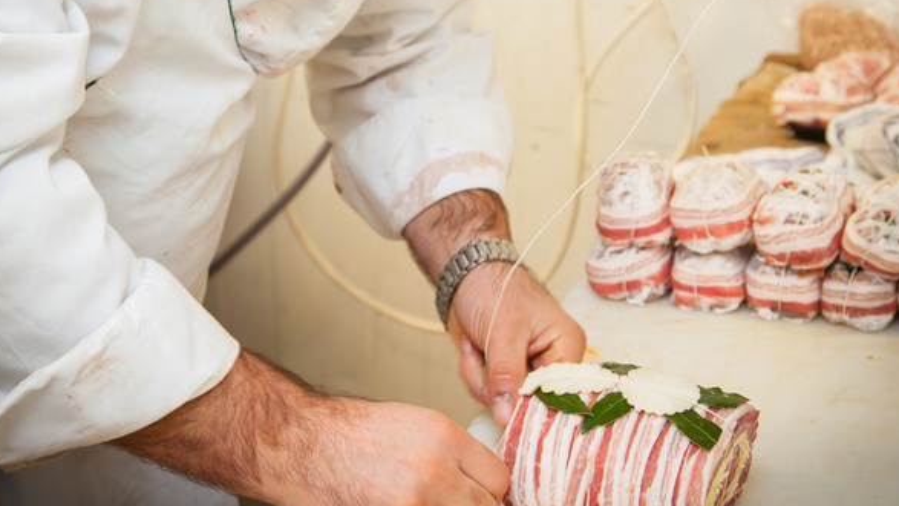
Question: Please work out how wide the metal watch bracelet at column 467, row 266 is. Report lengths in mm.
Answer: Around 20 mm across.

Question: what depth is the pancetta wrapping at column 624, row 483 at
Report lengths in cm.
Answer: The camera is 102.3 cm from the pancetta wrapping at column 624, row 483.

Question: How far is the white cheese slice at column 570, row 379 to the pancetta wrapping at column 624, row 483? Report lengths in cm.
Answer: Just about 9.4 cm.

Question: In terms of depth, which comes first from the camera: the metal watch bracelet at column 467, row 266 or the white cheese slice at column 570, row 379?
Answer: The white cheese slice, I think.

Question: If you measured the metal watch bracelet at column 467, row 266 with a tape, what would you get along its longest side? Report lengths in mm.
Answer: I'd say 74 mm.

